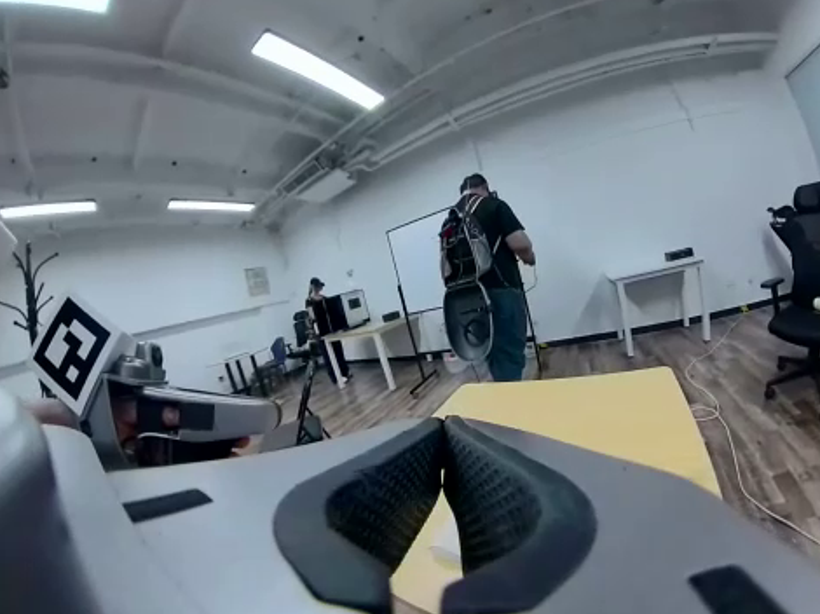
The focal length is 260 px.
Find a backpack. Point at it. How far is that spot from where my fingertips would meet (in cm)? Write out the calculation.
Where the fingertips would meet: pixel (429, 412), depth ≈ 10.7 cm
Backpack: pixel (466, 252), depth ≈ 158.6 cm
Forward = object depth − fingertip depth = 158.6 − 10.7 = 147.9 cm
Right of the fingertips ≈ 13.4 cm
Down from the fingertips ≈ -27.0 cm
Straight-line distance = √(forward² + right² + down²) = √(147.9² + 13.4² + (-27.0)²) = 150.9 cm
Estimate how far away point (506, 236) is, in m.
1.61
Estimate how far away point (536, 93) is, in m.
2.39
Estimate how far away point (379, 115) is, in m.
3.08
